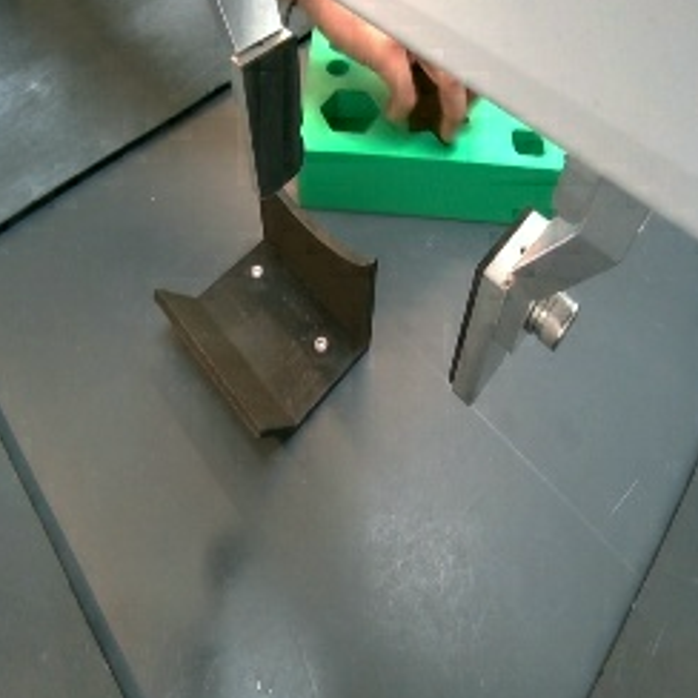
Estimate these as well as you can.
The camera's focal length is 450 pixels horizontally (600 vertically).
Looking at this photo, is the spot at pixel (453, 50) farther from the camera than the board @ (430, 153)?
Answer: Nope.
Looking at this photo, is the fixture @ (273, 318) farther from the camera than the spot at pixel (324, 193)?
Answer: Nope.
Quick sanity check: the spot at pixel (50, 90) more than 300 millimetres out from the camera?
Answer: Yep.
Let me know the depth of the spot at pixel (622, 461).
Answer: Around 31.2 centimetres.
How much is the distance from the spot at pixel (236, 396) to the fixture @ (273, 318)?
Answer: Around 7.7 centimetres.
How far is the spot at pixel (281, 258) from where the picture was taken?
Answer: Around 37.3 centimetres.
